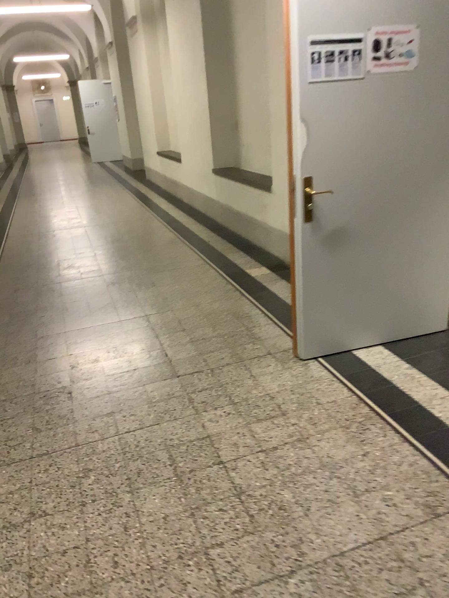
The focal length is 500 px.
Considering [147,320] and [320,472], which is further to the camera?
[147,320]

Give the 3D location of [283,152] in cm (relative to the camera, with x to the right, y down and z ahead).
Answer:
(53, -126, 445)

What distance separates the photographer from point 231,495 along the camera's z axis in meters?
1.98

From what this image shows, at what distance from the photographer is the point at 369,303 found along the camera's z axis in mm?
2924

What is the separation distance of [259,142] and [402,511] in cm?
381

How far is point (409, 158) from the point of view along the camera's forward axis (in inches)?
105

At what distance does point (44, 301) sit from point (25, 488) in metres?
2.28

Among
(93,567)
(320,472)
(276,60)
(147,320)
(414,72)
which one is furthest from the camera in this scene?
(276,60)

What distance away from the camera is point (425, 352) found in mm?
2891

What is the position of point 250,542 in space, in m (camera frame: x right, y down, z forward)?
(0.09, 0.88, 1.75)

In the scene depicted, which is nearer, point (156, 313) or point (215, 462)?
point (215, 462)

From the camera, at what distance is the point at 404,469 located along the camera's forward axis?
2.03 metres

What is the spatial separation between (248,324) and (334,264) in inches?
34.9

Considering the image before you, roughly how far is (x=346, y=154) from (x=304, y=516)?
5.72 feet

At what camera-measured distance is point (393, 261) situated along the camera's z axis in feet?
9.40

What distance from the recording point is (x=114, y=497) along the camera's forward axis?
201cm

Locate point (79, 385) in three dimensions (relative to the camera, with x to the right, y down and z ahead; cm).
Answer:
(-83, 53, 285)

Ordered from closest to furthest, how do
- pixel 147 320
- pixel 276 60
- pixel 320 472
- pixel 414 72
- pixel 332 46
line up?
pixel 320 472
pixel 332 46
pixel 414 72
pixel 147 320
pixel 276 60

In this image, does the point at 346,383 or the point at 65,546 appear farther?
the point at 346,383

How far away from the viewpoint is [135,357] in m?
3.11

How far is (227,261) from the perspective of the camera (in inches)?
189

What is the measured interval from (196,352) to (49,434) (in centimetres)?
101

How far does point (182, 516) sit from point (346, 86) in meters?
2.09
